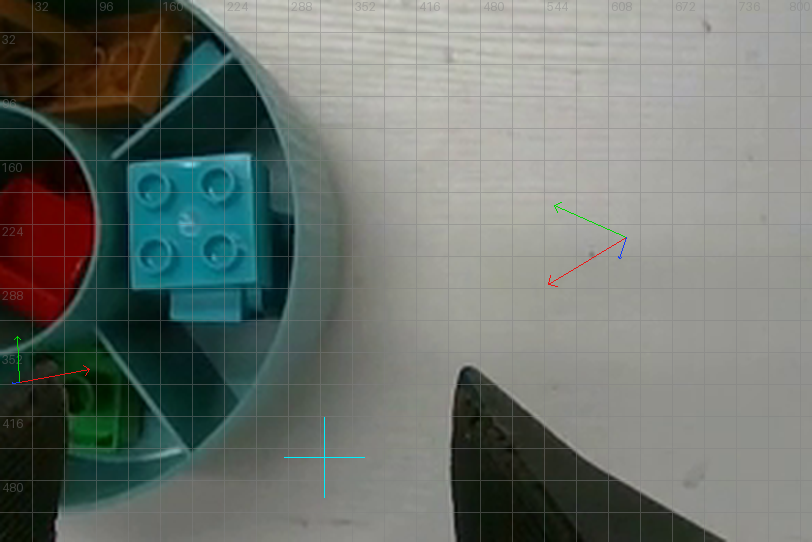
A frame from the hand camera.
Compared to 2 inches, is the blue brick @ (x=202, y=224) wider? Nope
